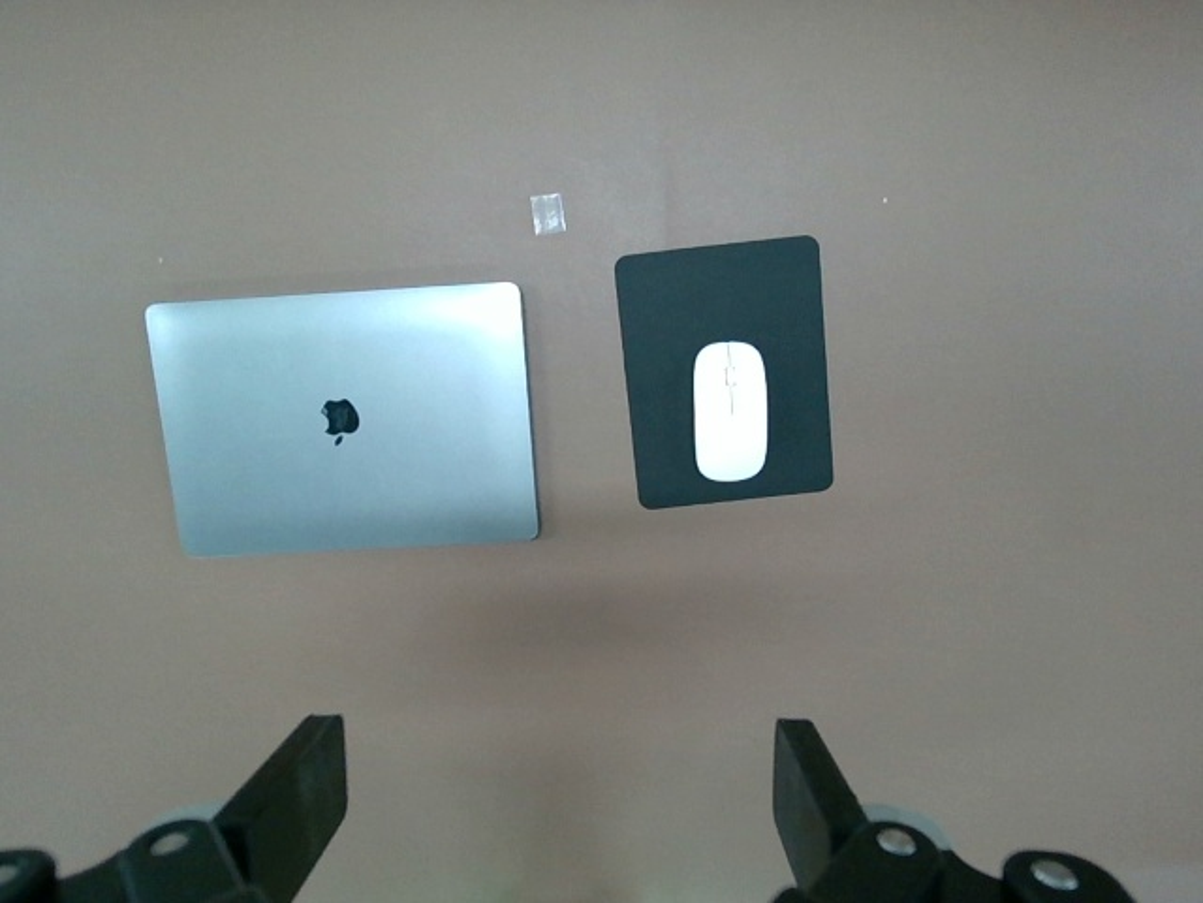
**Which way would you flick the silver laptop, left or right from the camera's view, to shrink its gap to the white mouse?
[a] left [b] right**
b

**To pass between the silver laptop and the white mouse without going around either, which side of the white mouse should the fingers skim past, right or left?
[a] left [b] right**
a

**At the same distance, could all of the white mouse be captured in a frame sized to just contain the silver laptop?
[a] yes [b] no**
a

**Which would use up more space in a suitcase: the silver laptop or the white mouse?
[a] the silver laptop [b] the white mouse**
a

